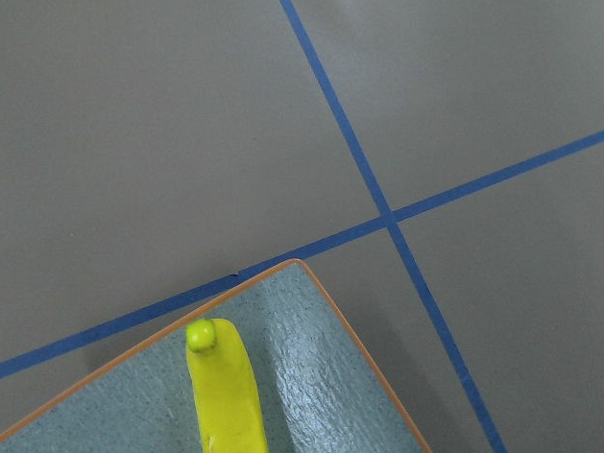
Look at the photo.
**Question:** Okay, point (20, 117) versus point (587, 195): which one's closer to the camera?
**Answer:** point (20, 117)

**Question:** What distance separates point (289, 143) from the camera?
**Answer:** 38.1 cm

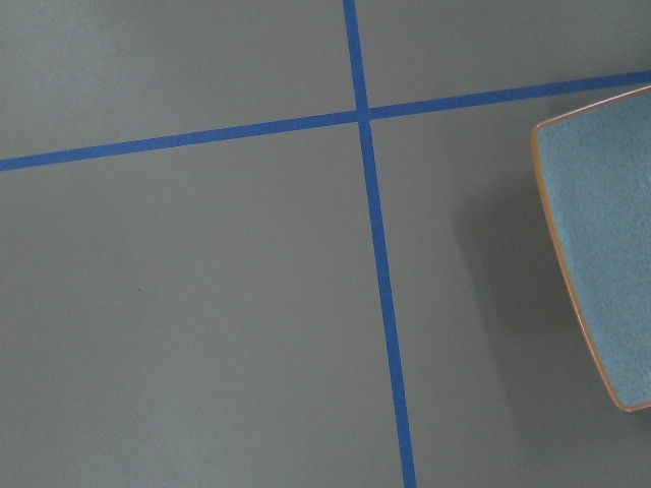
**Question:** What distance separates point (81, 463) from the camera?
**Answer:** 40.7 cm

